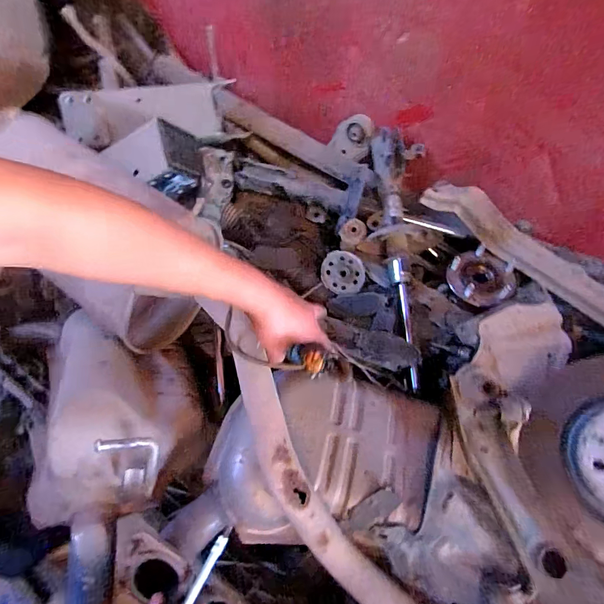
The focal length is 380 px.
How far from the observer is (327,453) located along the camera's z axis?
0.53 meters

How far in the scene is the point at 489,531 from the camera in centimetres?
51.9

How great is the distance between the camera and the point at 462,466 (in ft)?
1.82

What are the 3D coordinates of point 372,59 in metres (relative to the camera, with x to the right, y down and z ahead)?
(0.148, -0.509, 0.799)

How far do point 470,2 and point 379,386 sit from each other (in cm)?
64.9

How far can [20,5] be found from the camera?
1194 mm

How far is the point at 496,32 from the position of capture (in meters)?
0.64

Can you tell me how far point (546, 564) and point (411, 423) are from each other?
0.789 ft

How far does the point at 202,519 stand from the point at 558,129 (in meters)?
0.85

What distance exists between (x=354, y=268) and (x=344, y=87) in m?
0.42

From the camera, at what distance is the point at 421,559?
522mm

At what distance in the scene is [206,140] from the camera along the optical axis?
0.94 metres

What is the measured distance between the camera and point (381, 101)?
0.84m

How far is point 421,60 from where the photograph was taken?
739 millimetres

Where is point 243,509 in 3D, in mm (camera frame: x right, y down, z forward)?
(-76, 270, 495)

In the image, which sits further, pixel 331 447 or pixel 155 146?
pixel 155 146

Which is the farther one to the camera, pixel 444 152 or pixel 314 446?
pixel 444 152

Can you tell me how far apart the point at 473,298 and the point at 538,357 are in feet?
0.51

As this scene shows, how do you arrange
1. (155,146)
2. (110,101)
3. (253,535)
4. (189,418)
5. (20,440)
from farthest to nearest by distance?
(20,440) > (110,101) > (155,146) > (189,418) > (253,535)

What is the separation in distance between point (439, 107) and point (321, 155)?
0.31 metres

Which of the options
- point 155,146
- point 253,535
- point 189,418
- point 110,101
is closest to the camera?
point 253,535

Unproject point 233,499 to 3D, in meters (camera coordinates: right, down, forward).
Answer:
(-0.092, 0.263, 0.505)

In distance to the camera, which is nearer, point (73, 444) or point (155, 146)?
point (73, 444)
